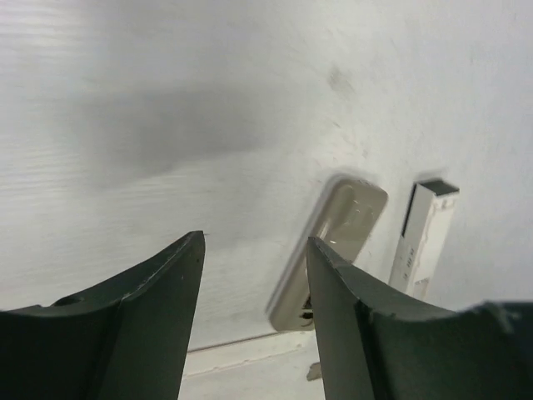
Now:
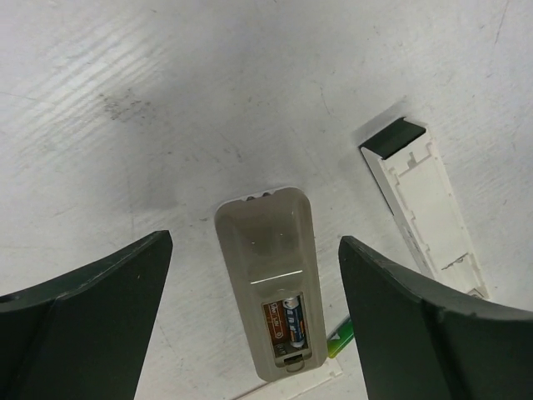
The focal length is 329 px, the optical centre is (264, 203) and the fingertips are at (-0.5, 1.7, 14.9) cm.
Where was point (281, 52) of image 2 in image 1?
[420, 106]
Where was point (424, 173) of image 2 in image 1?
[445, 217]
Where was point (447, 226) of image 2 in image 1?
[433, 255]
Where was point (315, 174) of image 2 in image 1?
[387, 186]
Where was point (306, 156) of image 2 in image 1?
[391, 172]
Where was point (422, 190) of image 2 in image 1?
[438, 225]
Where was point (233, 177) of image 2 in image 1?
[353, 163]
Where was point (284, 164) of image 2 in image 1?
[378, 171]
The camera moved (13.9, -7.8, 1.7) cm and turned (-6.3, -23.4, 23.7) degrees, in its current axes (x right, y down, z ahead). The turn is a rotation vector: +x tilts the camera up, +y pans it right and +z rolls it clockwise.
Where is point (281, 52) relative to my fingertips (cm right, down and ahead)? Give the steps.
Same point in image 1: (420, 106)
Lens distortion: small
Corrected for the turn = (420, 106) rotated by (6.3, 23.4, -23.7) degrees = (558, -87)
Shift in x = 558 - 281 = 277 px
Pixels from centre = 558 - 264 = 294 px
Depth = (focal length * move right - pixels from centre * move ahead) / shift = (329 * 13.9 - 294 * 1.7) / 277 = (4573.1 - 499.8) / 277 = 4073.3 / 277 = 14.7 cm
Right of the camera = (x - centre x) * depth / focal length = (281 - 264) * 14.7 / 329 = 0.8 cm
Down from the camera = (y - centre y) * depth / focal length = (52 - 203) * 14.7 / 329 = -6.7 cm
Offset = (right, down, depth) - fingertips = (0.8, -6.7, 14.7) - (-0.5, 1.7, 14.9) = (1.3, -8.4, -0.2) cm
Is that point where the fingertips would close? no
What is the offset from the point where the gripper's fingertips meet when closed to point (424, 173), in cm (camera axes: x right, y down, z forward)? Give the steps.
Same point in image 1: (445, 217)
Lens distortion: small
Corrected for the turn = (445, 217) rotated by (6.3, 23.4, -23.7) degrees = (665, 36)
Shift in x = 665 - 424 = 241 px
Pixels from centre = 665 - 264 = 401 px
Depth = (focal length * move right - pixels from centre * move ahead) / shift = (329 * 13.9 - 401 * 1.7) / 241 = (4573.1 - 681.7) / 241 = 3891.4 / 241 = 16.1 cm
Right of the camera = (x - centre x) * depth / focal length = (424 - 264) * 16.1 / 329 = 7.8 cm
Down from the camera = (y - centre y) * depth / focal length = (173 - 203) * 16.1 / 329 = -1.5 cm
Offset = (right, down, depth) - fingertips = (7.8, -1.5, 16.1) - (-0.5, 1.7, 14.9) = (8.3, -3.2, 1.2) cm
Is that point where the fingertips would close? no
